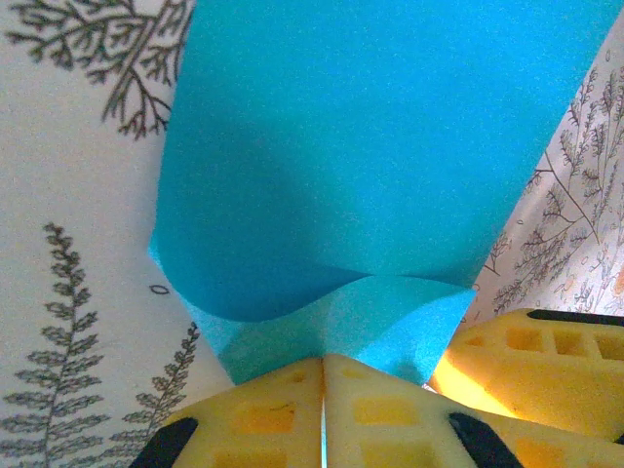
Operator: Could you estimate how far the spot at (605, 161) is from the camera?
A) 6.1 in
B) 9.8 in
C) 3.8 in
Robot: A
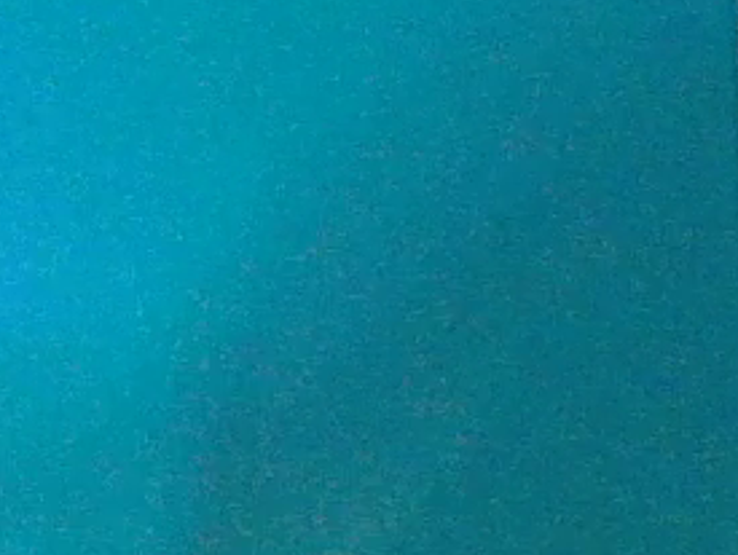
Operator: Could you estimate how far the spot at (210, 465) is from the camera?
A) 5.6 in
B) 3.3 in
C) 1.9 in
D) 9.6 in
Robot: B
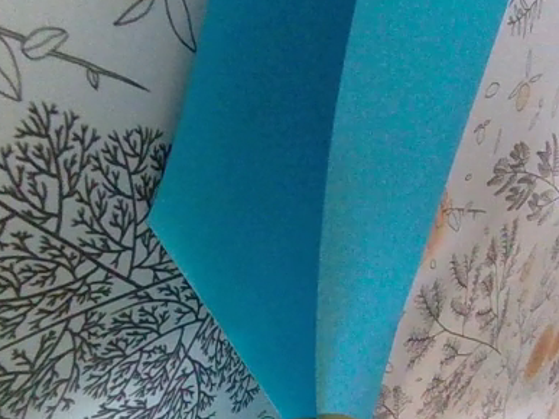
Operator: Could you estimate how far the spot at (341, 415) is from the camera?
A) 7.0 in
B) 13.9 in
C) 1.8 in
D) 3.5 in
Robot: D
